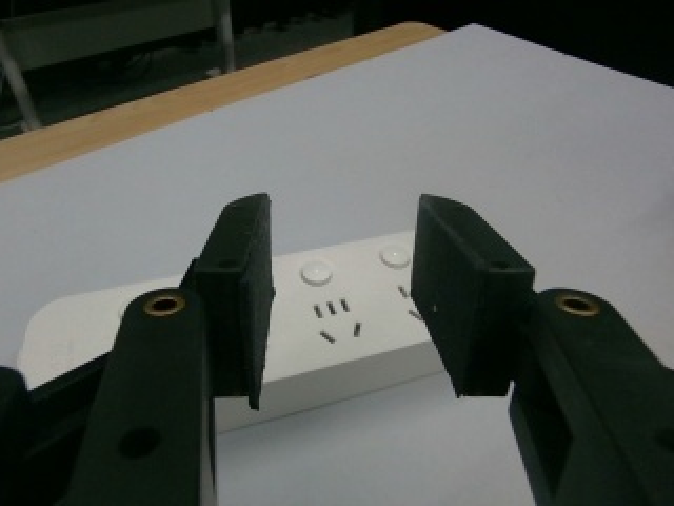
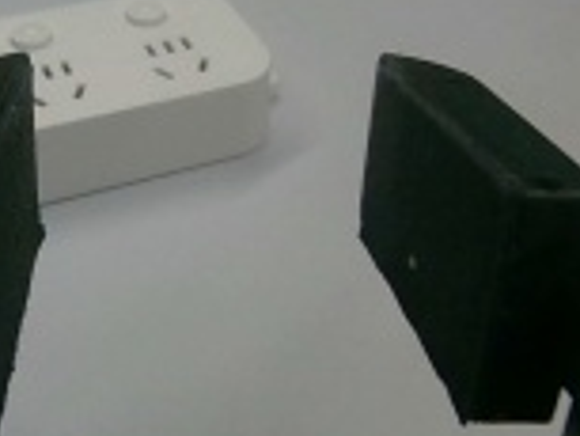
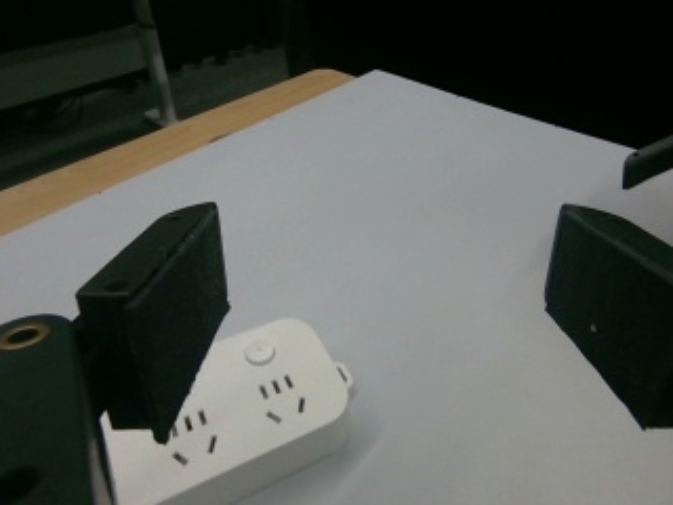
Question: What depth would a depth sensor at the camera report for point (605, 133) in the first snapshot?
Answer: Around 16.2 inches.

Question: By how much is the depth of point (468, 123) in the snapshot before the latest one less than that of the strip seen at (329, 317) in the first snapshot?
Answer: 4.4 inches.

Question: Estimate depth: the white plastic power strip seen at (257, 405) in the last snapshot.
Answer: Around 8.5 inches.

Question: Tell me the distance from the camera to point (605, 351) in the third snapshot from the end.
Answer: Around 2.6 inches.

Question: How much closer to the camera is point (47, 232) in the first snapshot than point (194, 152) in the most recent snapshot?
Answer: 6.7 inches.

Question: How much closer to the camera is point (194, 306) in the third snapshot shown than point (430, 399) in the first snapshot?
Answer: 4.8 inches.

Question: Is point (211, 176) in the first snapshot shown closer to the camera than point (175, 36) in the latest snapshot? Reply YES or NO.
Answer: YES.

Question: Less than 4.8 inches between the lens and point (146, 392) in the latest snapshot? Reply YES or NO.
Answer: YES.

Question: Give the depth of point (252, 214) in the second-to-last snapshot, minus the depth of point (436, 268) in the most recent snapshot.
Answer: -2.5 inches.

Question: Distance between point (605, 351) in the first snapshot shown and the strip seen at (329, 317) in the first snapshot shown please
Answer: Around 5.8 inches.

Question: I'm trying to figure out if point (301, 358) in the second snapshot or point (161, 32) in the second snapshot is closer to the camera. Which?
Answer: Point (301, 358) in the second snapshot.

